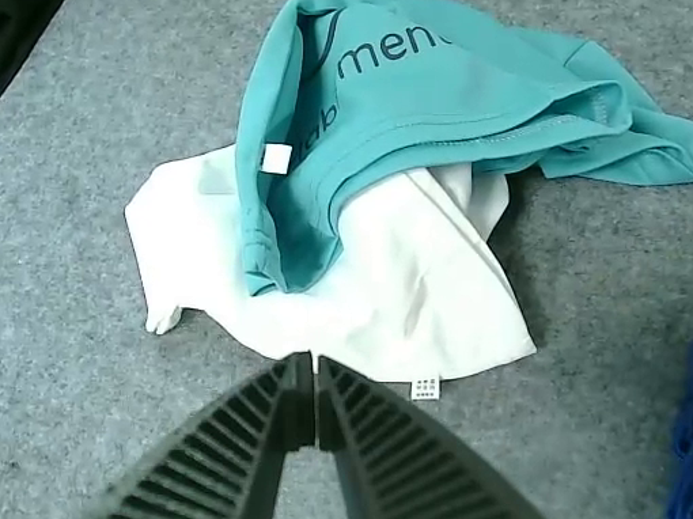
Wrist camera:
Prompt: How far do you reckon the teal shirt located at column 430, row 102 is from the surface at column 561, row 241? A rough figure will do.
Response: About 0.11m.

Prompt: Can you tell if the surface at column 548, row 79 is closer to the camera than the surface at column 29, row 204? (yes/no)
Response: Yes.

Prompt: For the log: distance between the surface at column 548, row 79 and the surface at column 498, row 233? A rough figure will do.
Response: About 0.08m.

